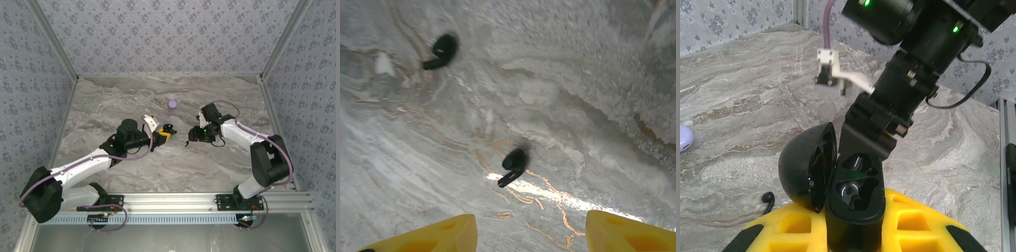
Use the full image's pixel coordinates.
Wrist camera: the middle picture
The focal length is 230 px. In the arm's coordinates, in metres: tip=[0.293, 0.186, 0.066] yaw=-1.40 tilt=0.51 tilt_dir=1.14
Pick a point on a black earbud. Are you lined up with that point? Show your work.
Black earbud: pixel (513, 165)
Spot straight below the gripper: (566, 181)
Offset right in the image ≈ -0.027 m
Offset up in the image ≈ 0.012 m
Image right, in the arm's axes = (cos(yaw), sin(yaw)) = (cos(-1.40), sin(-1.40)) = (0.170, -0.985)
Image up, in the arm's axes = (-sin(yaw), cos(yaw)) = (0.985, 0.170)
Move = offset right × image right + offset up × image up = -0.027 × (0.170, -0.985) + 0.012 × (0.985, 0.170) = (0.007, 0.029) m
Target = tip + move = (0.293, 0.186) + (0.007, 0.029) = (0.300, 0.215) m
Length of the move = √(0.007² + 0.029²) = 0.030 m
Lined up (within 0.02 m)? 0.030 ≥ 0.02, so no
